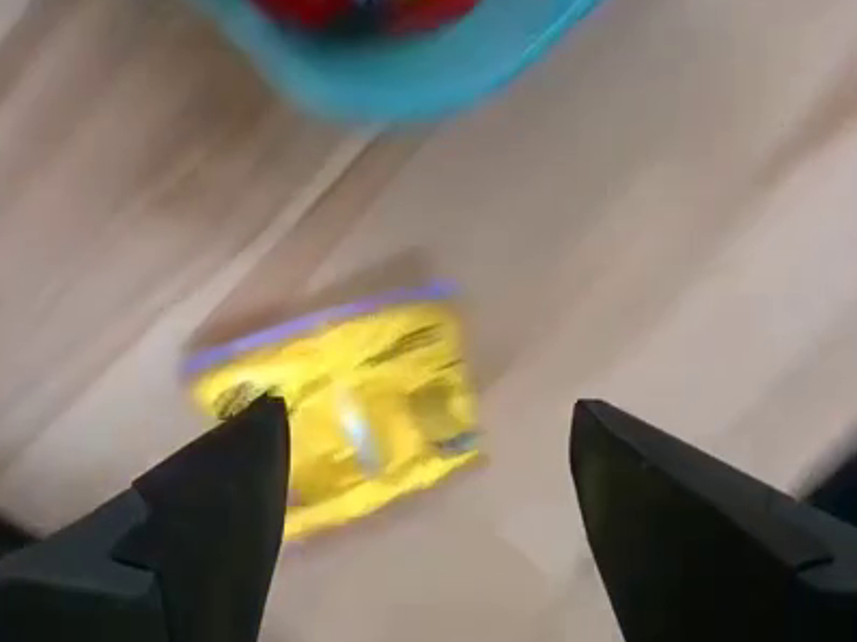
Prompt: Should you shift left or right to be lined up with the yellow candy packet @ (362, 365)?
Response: Left.

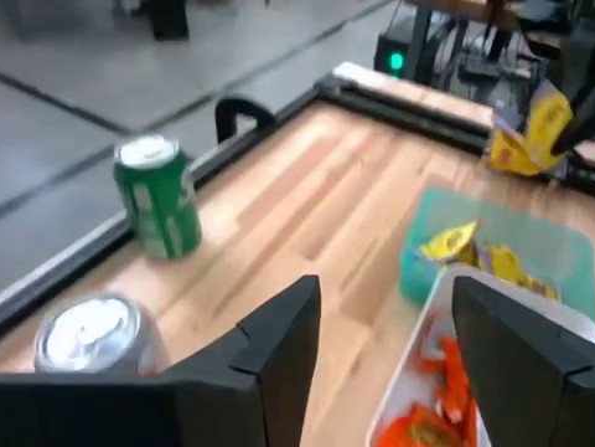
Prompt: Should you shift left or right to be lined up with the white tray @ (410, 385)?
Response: Right.

